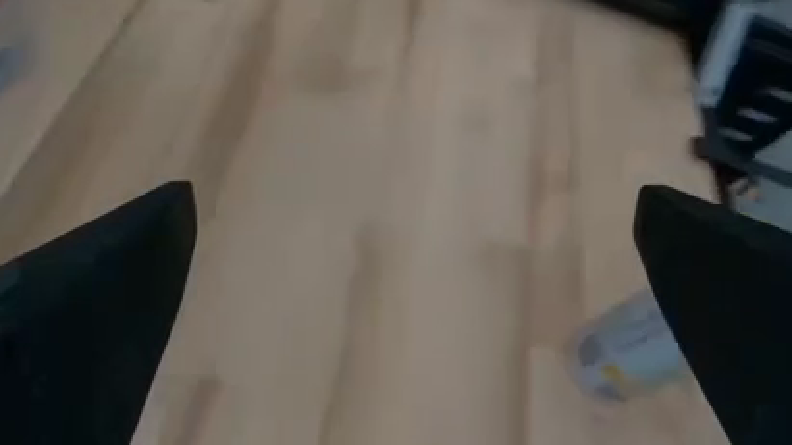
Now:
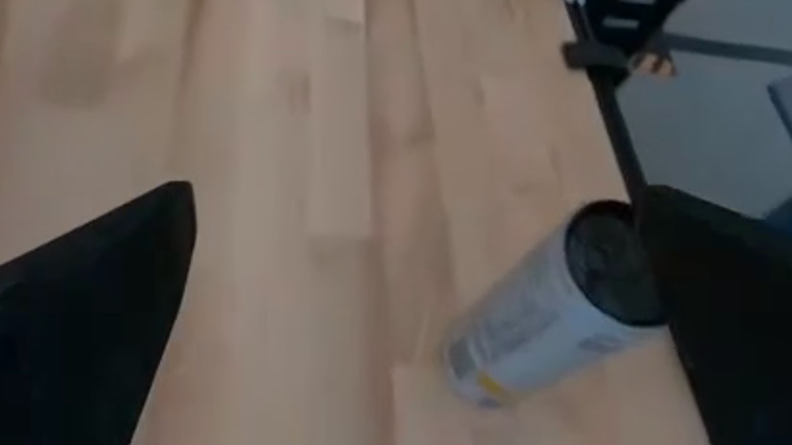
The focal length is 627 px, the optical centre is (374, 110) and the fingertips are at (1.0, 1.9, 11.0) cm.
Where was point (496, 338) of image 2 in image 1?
[625, 334]
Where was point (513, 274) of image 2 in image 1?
[635, 297]
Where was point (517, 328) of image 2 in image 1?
[643, 329]
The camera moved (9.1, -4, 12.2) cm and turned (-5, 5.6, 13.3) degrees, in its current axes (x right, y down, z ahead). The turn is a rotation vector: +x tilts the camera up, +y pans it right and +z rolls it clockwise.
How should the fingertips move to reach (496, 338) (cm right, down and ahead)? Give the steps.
Same point in image 1: (625, 334)
Lens distortion: small
Without the rotation = (625, 334) rotated by (5, -5.6, -13.3) degrees = (588, 215)
Disparity in y = 215 - 338 = -123 px
Pixels from centre = 215 - 110 = 105 px
Depth = (focal length · move down - pixels from centre · move ahead) / disparity = (627 · (-4) - 105 · 12.2) / (-123) = (-2508 - 1281) / (-123) = -3789 / (-123) = 30.8 cm
Right of the camera = (x - centre x) · depth / focal length = (496 - 374) · 30.8 / 627 = 6.0 cm
Down from the camera = (y - centre y) · depth / focal length = (338 - 110) · 30.8 / 627 = 11.2 cm
From the fingertips = (right, down, depth) - fingertips = (6.0, 11.2, 30.8) - (1.0, 1.9, 11.0) = (5.0, 9.3, 19.8) cm
Would closing now pinch that exact spot? no
